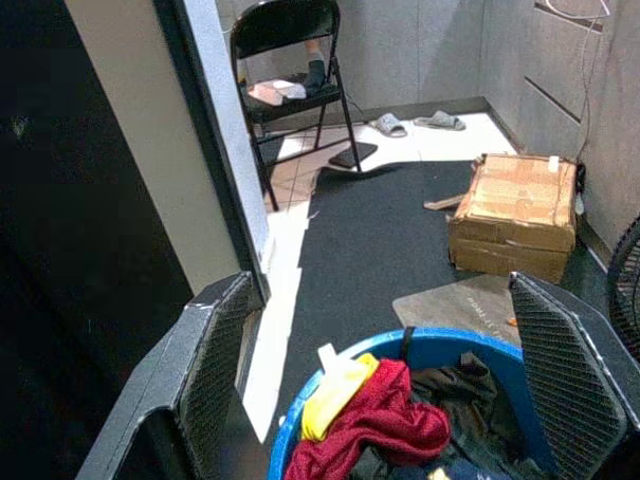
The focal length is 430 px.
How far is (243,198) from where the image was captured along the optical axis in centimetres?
115.8

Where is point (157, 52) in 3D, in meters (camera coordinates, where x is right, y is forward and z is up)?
(-0.315, 0.840, 0.364)

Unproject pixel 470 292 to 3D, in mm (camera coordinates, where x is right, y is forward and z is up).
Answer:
(416, 1198, -145)

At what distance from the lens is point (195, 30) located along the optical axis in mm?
904

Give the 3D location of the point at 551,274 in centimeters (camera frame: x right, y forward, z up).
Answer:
(61.9, 115.1, -9.2)

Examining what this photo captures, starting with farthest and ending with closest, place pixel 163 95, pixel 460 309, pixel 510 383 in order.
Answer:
pixel 460 309 → pixel 163 95 → pixel 510 383

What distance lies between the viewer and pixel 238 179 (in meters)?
1.13

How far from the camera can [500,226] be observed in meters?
1.12

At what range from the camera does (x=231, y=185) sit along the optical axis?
1052 mm

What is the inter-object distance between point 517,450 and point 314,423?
0.23m

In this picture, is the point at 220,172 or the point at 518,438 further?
the point at 220,172

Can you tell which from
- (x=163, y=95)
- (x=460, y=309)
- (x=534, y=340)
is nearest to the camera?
(x=534, y=340)

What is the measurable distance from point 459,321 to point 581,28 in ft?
2.90

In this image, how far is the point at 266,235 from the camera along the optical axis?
52.15 inches

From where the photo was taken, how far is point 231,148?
108.3cm

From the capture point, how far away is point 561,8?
128.6 centimetres

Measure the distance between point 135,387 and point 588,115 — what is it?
4.660 feet

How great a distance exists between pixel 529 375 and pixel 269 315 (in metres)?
1.16

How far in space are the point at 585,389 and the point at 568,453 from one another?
1.5 cm

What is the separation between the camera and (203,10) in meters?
0.96

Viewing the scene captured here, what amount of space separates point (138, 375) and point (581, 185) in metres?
1.45

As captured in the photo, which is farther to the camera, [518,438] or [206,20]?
[206,20]

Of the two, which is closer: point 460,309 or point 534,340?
point 534,340
